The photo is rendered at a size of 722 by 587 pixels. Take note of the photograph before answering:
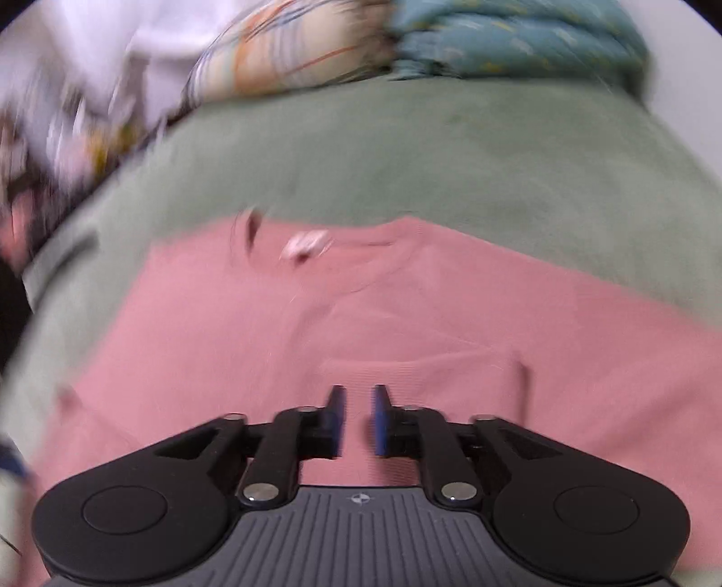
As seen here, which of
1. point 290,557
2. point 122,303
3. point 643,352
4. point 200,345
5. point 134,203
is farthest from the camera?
point 134,203

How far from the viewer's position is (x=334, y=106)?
0.58 meters

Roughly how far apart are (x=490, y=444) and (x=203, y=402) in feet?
0.62

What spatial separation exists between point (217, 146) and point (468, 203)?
535mm

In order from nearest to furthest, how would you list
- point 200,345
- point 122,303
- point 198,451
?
1. point 198,451
2. point 200,345
3. point 122,303

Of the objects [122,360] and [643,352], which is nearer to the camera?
[643,352]

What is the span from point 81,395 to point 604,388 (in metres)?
0.40

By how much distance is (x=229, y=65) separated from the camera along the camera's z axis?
29.82 inches

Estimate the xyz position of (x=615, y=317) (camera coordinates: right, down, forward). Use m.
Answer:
(0.174, 0.002, 0.182)

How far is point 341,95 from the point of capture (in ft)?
2.05

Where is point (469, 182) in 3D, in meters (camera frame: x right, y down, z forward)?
(0.111, -0.138, 0.317)

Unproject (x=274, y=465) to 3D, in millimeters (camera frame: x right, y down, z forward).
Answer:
(-18, 31, 62)

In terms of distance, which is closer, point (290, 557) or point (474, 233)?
point (290, 557)

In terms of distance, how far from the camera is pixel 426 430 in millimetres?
82

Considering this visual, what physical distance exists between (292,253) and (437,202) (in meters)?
0.14

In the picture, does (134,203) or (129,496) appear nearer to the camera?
(129,496)

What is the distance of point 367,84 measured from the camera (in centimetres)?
66.1

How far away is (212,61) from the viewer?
78.2 centimetres

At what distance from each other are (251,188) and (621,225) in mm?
428

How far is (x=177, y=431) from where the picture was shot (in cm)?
18.7

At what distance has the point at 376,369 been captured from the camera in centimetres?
19.1

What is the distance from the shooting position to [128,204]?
50.7cm
